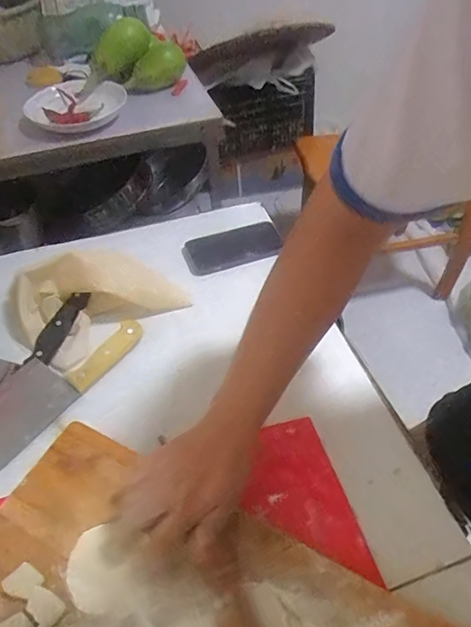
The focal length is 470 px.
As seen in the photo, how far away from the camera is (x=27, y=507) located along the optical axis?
1.494 feet

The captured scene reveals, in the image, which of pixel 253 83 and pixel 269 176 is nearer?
pixel 253 83

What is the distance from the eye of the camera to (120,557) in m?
0.420

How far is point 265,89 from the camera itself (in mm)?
1736

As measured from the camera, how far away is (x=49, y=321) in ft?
2.101

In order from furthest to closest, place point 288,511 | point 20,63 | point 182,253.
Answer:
1. point 20,63
2. point 182,253
3. point 288,511

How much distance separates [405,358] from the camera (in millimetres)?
1482

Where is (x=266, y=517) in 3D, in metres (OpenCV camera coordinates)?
(0.031, 0.200, 0.463)

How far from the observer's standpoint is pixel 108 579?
0.410 meters

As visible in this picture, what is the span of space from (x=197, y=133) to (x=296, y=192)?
1096 mm

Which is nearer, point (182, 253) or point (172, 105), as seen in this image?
point (182, 253)

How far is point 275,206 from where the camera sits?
2.027m

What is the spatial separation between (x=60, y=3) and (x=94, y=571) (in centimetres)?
125.8

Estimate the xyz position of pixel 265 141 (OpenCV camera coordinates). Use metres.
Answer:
(0.120, -0.677, 1.850)

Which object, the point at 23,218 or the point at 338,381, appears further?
the point at 23,218

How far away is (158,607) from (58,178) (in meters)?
0.903

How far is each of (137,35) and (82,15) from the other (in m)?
0.275

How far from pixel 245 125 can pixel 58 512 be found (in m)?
1.618

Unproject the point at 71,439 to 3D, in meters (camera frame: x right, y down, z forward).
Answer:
(-0.173, 0.134, 0.499)

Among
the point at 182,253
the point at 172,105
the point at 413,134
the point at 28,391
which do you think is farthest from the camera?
the point at 172,105

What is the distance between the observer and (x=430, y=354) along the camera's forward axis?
1.481 metres

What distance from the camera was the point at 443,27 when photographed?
246 millimetres

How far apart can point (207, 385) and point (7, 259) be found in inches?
16.29
